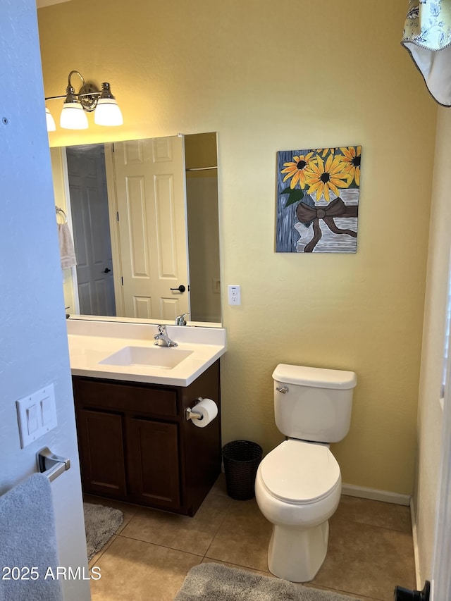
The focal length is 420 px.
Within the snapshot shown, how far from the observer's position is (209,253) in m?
2.47

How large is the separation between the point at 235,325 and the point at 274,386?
0.43 m

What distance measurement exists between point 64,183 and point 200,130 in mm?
970

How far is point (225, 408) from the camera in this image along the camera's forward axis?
2.63m

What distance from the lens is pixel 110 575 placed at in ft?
6.34

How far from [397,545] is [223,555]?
2.82ft

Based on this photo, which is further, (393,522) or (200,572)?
(393,522)

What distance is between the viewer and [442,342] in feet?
4.85

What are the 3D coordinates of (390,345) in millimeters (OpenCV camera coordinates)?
(882, 241, 2246)

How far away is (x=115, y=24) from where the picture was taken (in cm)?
239

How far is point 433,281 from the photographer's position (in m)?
1.86

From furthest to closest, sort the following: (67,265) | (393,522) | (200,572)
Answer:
(67,265) > (393,522) > (200,572)

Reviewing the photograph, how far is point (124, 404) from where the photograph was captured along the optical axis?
217 cm

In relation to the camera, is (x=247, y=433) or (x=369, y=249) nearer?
(x=369, y=249)

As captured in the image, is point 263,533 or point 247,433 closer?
point 263,533

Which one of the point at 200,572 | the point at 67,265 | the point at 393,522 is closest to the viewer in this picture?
the point at 200,572

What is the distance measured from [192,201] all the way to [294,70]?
0.86 m

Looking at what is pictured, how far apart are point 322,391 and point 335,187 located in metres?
1.07

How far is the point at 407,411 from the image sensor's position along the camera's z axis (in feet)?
7.46

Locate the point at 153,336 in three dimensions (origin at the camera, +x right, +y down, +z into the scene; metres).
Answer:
(-0.44, 0.22, 2.59)

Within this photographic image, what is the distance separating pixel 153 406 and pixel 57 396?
42.7 inches

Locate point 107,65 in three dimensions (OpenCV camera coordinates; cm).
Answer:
(-69, -138, 247)

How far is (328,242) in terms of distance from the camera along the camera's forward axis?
7.37 feet
